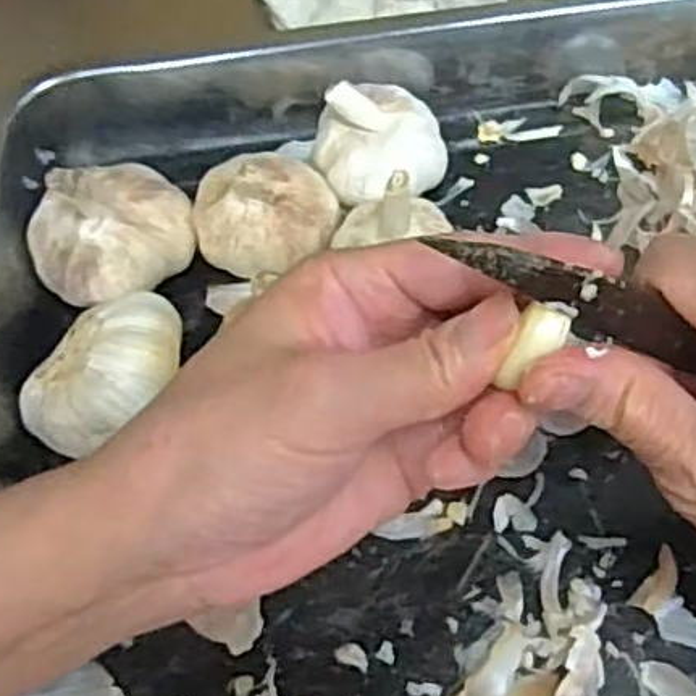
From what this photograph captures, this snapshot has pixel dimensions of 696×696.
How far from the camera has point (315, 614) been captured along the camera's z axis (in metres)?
0.35

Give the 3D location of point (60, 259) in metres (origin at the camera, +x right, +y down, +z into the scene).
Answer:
(-0.108, -0.037, 0.389)

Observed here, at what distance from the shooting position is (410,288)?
0.799 feet

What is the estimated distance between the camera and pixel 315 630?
35.1cm

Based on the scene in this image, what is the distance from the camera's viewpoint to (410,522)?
0.36 m

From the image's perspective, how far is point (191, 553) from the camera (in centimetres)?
23.5

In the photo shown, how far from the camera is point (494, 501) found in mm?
354

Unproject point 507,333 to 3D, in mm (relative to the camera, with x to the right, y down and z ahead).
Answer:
(40, -4, 225)

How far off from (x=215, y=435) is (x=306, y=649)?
15.1 cm

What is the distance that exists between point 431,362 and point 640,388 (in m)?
0.05

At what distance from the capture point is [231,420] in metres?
0.22

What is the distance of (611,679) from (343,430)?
0.533 feet

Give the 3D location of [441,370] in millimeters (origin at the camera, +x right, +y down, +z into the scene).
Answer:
(24, 5, 227)

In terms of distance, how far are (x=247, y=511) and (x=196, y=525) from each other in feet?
0.04

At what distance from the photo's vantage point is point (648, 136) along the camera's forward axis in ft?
1.34

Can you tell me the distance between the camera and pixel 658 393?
0.729 ft

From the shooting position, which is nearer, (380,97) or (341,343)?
(341,343)

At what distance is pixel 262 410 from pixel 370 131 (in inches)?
8.18

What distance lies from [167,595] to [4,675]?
0.06 metres
